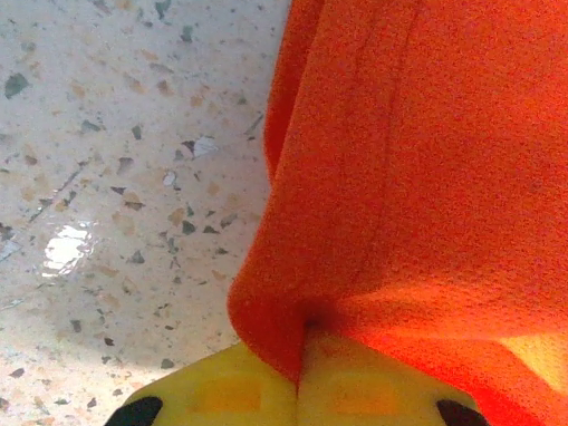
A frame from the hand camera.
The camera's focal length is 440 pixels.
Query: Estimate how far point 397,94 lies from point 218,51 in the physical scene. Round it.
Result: ~3 cm
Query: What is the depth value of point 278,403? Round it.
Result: ~6 cm
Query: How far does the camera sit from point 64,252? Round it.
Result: ~8 cm
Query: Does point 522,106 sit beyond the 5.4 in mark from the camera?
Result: Nope
